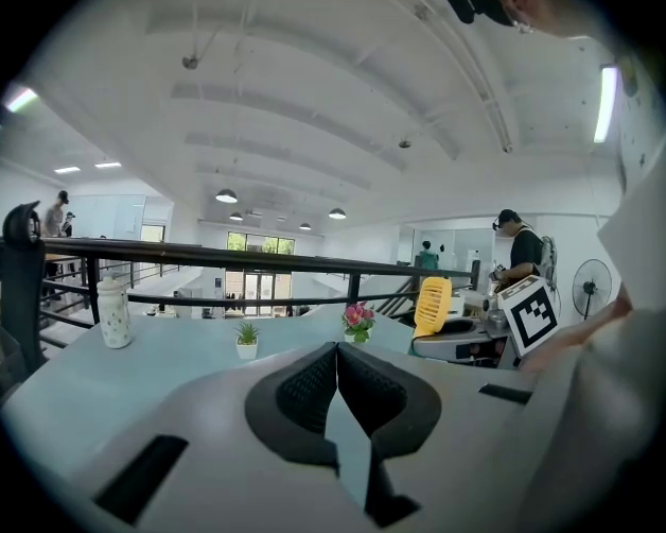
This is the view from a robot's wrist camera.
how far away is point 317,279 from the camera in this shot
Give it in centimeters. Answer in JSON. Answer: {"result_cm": 654.1}
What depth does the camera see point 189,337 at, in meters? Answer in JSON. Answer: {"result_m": 0.358}
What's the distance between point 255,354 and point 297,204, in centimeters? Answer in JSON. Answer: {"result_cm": 639.8}
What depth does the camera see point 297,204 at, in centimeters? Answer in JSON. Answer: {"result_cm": 603.0}
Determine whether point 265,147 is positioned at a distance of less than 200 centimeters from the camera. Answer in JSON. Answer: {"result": false}
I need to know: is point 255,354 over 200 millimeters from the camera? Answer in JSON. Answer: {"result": true}
